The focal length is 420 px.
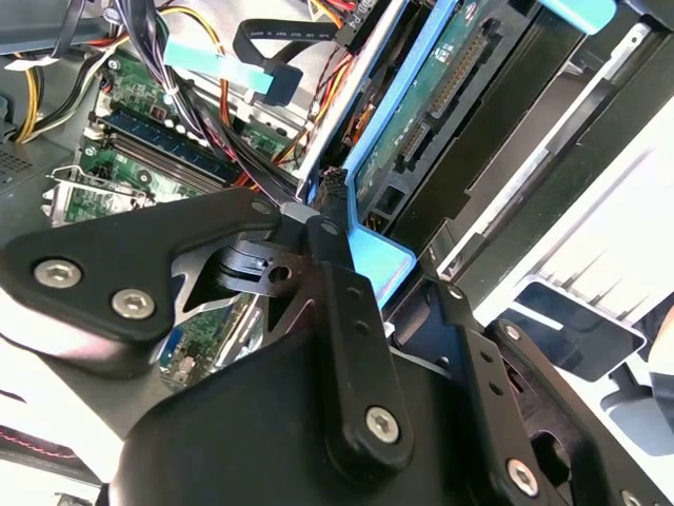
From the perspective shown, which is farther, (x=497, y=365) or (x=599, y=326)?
(x=599, y=326)

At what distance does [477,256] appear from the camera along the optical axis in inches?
7.45

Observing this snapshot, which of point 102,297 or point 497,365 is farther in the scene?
point 497,365

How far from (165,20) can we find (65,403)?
0.302m

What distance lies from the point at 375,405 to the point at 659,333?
0.521m

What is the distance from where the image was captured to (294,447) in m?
0.060

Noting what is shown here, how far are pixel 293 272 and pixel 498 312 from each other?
13.59 inches

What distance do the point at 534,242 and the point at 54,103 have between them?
34.6 cm

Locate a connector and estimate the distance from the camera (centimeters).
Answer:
[282, 84], 14.0 centimeters

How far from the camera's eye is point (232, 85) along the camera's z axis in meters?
0.315

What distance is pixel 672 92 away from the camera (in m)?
0.151

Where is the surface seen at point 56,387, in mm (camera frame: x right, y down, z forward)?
(-42, 20, 62)

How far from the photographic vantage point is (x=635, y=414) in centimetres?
65.0

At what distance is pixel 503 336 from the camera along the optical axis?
0.371 ft

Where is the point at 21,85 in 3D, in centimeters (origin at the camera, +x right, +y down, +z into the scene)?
(-23.6, -12.4, 31.1)

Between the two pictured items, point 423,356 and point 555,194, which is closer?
point 423,356

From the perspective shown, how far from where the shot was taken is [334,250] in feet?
0.363

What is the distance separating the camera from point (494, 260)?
0.620ft
